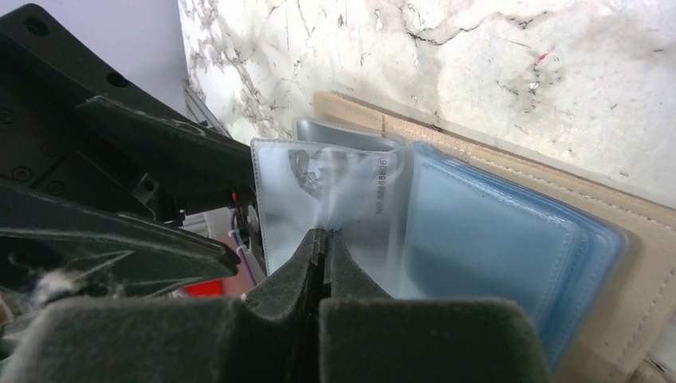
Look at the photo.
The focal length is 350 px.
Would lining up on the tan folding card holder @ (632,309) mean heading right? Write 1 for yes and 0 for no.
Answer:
1
